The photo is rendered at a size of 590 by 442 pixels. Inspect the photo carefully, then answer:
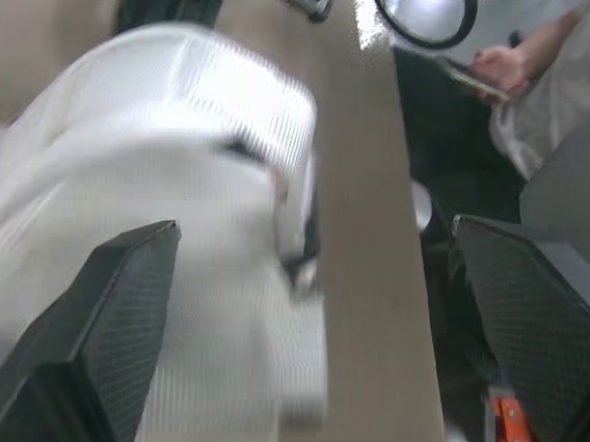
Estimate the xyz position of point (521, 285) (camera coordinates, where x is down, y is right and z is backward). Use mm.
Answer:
(12, 42, -77)

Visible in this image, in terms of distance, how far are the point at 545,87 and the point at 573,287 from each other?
2.901 ft

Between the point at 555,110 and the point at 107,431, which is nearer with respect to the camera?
the point at 107,431

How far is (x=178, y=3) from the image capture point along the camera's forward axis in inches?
5.57

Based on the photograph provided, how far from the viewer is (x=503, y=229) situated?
0.09 metres

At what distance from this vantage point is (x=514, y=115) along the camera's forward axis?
0.82m

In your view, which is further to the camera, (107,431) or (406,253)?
(406,253)

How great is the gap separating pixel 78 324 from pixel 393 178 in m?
0.21

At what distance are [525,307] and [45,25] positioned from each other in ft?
0.75

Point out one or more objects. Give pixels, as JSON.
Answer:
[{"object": "sandal", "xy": [190, 205]}]

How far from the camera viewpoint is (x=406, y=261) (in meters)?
0.22

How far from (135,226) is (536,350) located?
0.09m

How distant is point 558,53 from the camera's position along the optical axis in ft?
2.63

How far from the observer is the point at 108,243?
0.08 metres

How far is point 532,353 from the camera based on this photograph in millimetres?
74

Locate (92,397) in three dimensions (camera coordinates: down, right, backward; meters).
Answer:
(0.026, -0.030, -0.060)

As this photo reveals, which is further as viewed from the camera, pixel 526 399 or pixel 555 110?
pixel 555 110

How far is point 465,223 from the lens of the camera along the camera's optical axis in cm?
10.1
